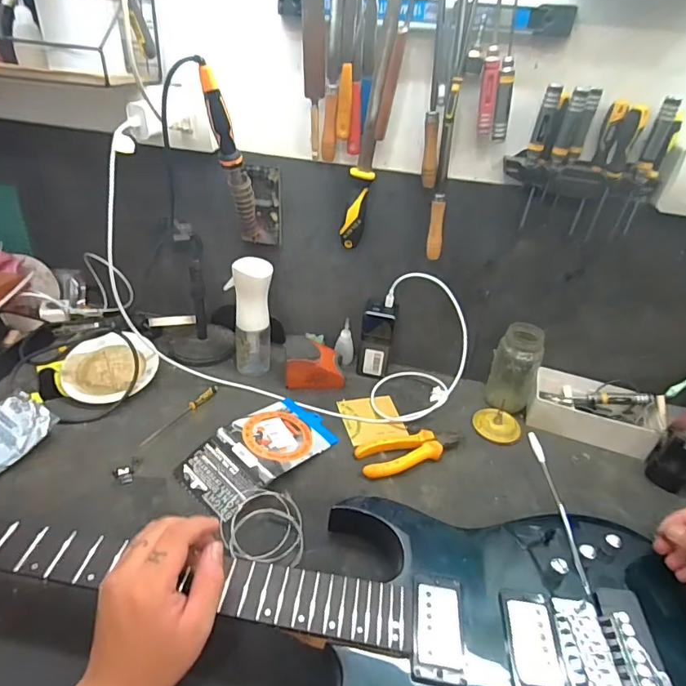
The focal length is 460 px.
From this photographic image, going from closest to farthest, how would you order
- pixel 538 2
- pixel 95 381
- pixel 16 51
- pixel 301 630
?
pixel 301 630 → pixel 538 2 → pixel 16 51 → pixel 95 381

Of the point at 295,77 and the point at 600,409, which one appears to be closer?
the point at 295,77

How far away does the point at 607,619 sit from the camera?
43.2 cm

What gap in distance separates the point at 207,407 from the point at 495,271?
48.4cm

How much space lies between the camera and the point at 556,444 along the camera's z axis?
0.68m

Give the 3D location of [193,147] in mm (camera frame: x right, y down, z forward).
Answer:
(-216, -282, 667)

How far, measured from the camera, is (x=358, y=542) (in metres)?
0.53

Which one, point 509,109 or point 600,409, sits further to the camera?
point 600,409

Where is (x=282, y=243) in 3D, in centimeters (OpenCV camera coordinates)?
(-9.8, -16.3, 75.7)

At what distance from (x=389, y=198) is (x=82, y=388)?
536 millimetres

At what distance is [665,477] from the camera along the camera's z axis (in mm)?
643

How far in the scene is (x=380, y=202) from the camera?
0.68 metres

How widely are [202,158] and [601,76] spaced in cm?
56.1

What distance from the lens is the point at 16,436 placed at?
590 millimetres

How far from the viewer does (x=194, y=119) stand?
2.092 feet

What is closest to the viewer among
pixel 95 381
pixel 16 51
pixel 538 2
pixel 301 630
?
pixel 301 630

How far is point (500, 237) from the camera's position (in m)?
0.67

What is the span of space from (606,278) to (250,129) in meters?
0.57

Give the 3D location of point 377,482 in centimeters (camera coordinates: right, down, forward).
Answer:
(4.6, 18.5, 61.4)

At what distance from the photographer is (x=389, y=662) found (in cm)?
39.1

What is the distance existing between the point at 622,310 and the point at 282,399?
1.747ft

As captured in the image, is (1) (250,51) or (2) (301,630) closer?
(2) (301,630)

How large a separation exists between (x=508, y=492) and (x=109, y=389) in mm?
595
